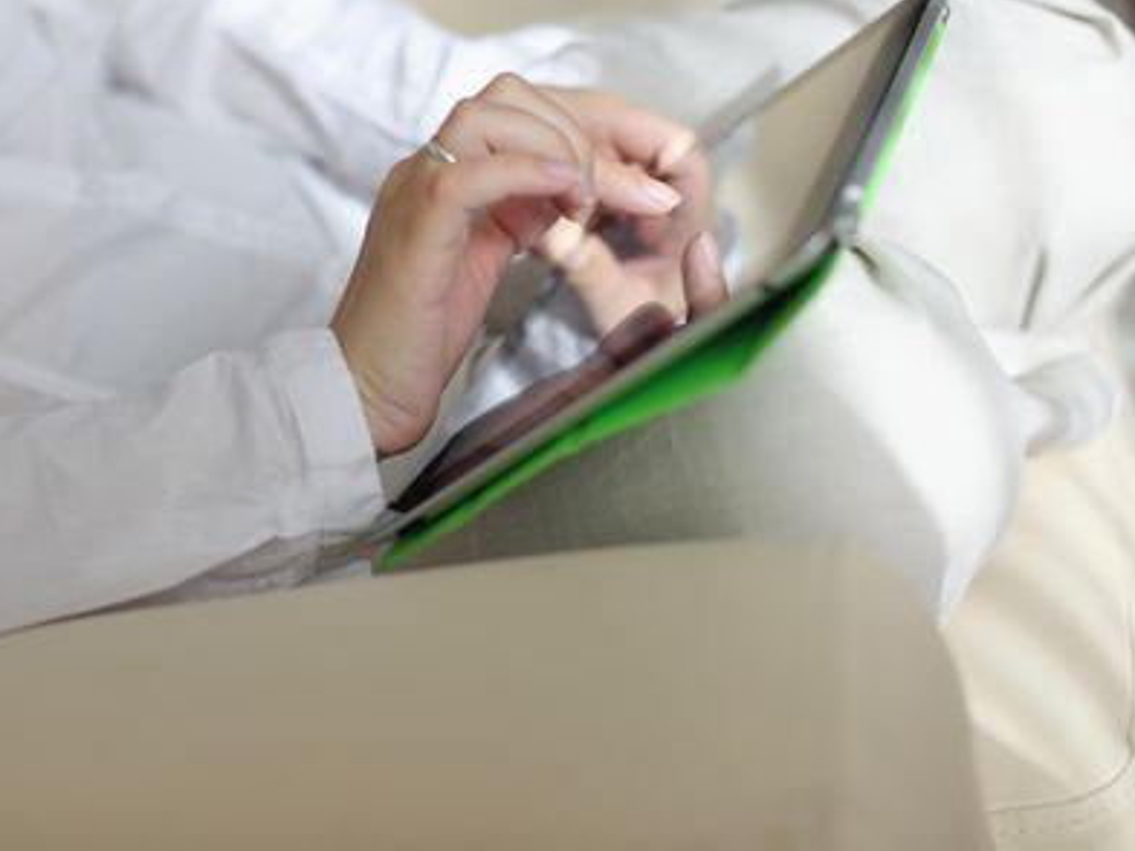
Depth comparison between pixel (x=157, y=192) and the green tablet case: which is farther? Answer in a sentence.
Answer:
Depth comparison of pixel (x=157, y=192) and the green tablet case: the farther is pixel (x=157, y=192).
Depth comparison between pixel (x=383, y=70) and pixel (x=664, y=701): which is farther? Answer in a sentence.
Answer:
Depth comparison of pixel (x=383, y=70) and pixel (x=664, y=701): the farther is pixel (x=383, y=70).
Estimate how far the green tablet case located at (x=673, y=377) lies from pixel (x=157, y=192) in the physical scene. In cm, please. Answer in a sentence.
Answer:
The segment joining pixel (x=157, y=192) and the green tablet case located at (x=673, y=377) has a length of 40.7 centimetres.
